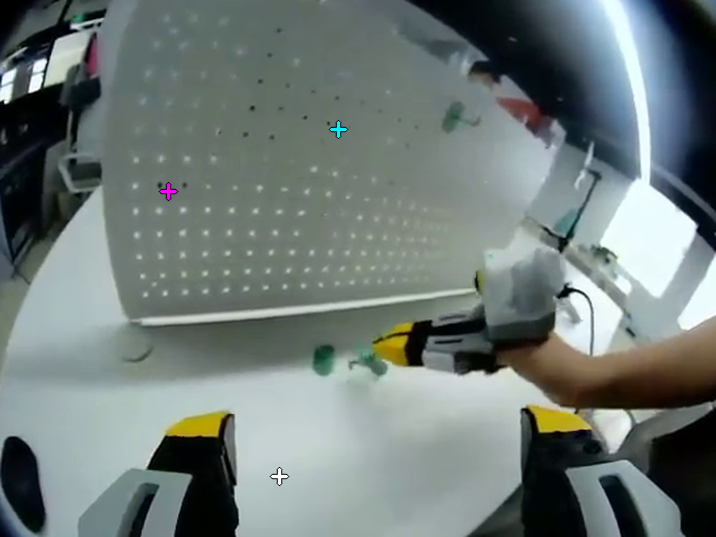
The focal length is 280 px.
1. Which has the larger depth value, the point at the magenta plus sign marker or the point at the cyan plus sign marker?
The point at the cyan plus sign marker.
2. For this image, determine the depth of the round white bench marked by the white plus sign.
Approx. 0.196 m.
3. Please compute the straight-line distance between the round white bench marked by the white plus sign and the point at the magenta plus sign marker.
Approx. 0.282 m.
